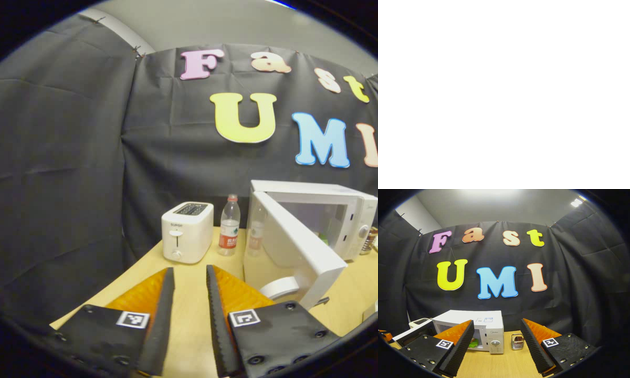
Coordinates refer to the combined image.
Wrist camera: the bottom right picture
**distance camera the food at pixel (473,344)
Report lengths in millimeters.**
400 mm from the camera.

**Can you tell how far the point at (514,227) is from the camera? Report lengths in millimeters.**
The point at (514,227) sits about 897 mm away.

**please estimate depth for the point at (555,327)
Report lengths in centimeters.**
About 71.7 cm from the camera.

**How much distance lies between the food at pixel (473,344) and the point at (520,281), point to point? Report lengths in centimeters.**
Looks like 66.8 cm.

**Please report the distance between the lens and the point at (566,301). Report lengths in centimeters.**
I'd say 75.2 cm.

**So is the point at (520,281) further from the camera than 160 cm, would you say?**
No.

